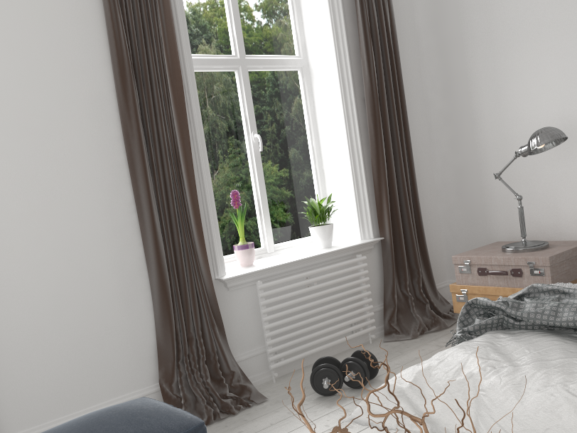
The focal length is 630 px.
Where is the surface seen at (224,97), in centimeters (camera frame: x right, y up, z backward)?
(-41, 76, -407)

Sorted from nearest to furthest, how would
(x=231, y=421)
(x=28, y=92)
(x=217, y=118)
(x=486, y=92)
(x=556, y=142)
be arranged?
(x=28, y=92)
(x=231, y=421)
(x=556, y=142)
(x=217, y=118)
(x=486, y=92)

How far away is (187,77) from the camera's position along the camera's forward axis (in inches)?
137

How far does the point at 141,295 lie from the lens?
3.28m

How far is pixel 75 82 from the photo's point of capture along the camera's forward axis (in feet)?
10.2

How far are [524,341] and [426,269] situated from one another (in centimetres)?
248

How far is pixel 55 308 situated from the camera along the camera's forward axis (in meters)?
3.01

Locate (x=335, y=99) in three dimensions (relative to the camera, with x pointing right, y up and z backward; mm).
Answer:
(323, 794, -4314)

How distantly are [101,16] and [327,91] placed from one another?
1.67 m

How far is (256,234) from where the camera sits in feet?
13.7

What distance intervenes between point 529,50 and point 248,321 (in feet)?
8.15

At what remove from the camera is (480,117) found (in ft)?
14.4

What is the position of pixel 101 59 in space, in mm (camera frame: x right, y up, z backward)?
(-939, 787, -3206)

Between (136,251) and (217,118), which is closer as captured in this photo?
(136,251)

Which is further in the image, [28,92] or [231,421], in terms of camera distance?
[231,421]

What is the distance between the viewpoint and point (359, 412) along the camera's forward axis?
2.18 metres

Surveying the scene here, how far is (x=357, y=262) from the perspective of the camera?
13.5 ft

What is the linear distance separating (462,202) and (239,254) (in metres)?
1.80

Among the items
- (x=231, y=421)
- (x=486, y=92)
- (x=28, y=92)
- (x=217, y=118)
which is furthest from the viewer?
(x=486, y=92)

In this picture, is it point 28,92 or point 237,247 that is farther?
point 237,247

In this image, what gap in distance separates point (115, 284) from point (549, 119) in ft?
9.32

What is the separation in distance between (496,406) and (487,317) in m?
0.54

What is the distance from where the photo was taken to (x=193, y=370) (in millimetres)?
3349
